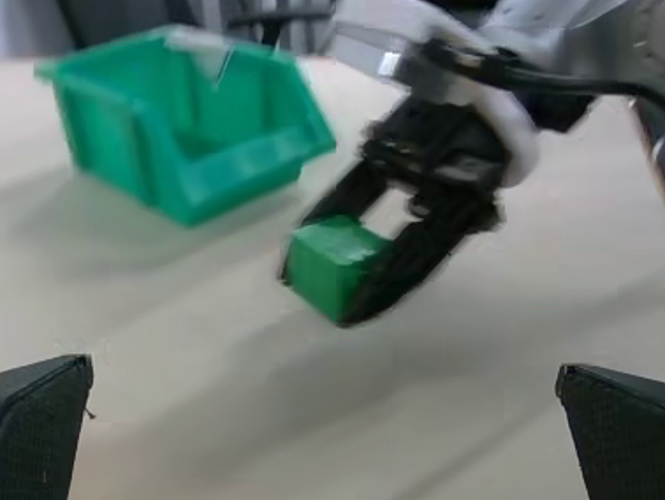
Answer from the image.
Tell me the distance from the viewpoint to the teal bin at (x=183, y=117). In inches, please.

Depth: 21.6 inches.

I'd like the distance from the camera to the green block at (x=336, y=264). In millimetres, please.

Looks like 304 millimetres.

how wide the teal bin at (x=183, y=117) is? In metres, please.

About 0.184 metres.

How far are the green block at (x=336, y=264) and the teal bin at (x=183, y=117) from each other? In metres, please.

It comes to 0.300 metres.

